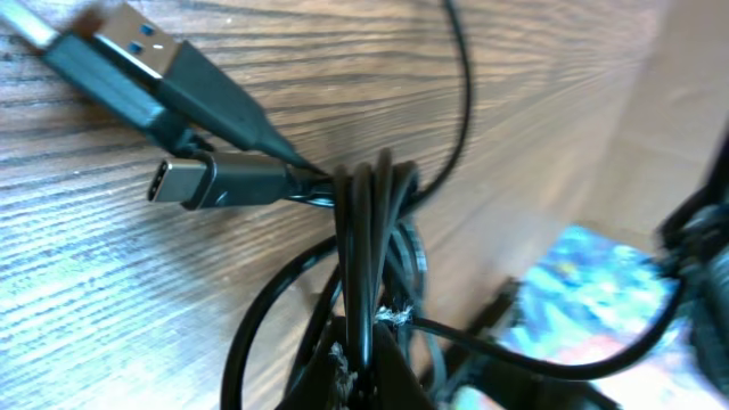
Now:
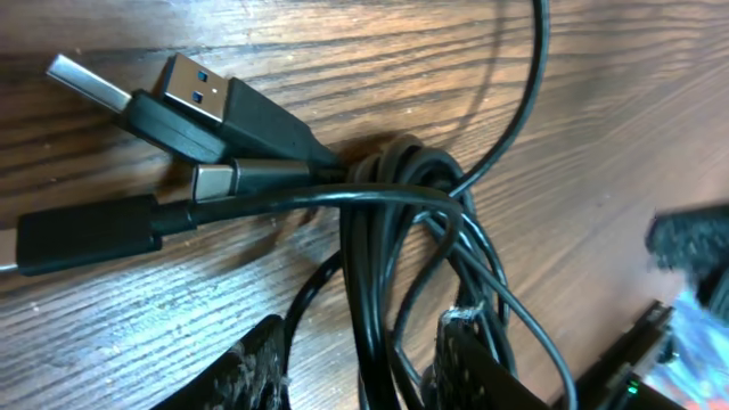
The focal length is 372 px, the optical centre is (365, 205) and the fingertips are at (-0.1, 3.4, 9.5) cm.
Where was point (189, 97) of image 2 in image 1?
[126, 46]
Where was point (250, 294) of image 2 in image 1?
[169, 249]
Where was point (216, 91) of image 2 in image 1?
[160, 48]
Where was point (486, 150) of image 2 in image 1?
[394, 134]
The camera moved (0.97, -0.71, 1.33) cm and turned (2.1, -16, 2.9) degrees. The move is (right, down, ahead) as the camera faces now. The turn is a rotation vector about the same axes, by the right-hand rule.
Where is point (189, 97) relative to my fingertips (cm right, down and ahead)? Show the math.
Same point in image 1: (126, 46)
Lens distortion: small
Without the rotation = (126, 46) rotated by (-2.1, 16, -2.9) degrees = (249, 88)
Parallax in x = 249 - 189 = 60 px
Pixels from centre = 249 - 365 = -116 px
Depth = (focal length * move right - pixels from centre * move ahead) / parallax = (372 * 0.97 - (-116) * 1.33) / 60 = (360.84 - (-154.28)) / 60 = 515.12 / 60 = 8.6 cm
Right of the camera = (x - centre x) * depth / focal length = (189 - 365) * 8.6 / 372 = -4.1 cm
Down from the camera = (y - centre y) * depth / focal length = (97 - 205) * 8.6 / 372 = -2.5 cm
From the fingertips = (right, down, depth) - fingertips = (-4.1, -2.5, 8.6) - (-0.1, 3.4, 9.5) = (-4.0, -5.9, -0.9) cm
Between the fingers? no
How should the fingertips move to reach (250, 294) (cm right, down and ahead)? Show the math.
Same point in image 1: (169, 249)
Lens distortion: small
Without the rotation = (169, 249) rotated by (-2.1, 16, -2.9) degrees = (289, 265)
Parallax in x = 289 - 250 = 39 px
Pixels from centre = 289 - 365 = -76 px
Depth = (focal length * move right - pixels from centre * move ahead) / parallax = (372 * 0.97 - (-76) * 1.33) / 39 = (360.84 - (-101.08)) / 39 = 461.92 / 39 = 11.8 cm
Right of the camera = (x - centre x) * depth / focal length = (250 - 365) * 11.8 / 372 = -3.6 cm
Down from the camera = (y - centre y) * depth / focal length = (294 - 205) * 11.8 / 372 = 2.8 cm
From the fingertips = (right, down, depth) - fingertips = (-3.6, 2.8, 11.8) - (-0.1, 3.4, 9.5) = (-3.5, -0.6, 2.3) cm
Between the fingers? no
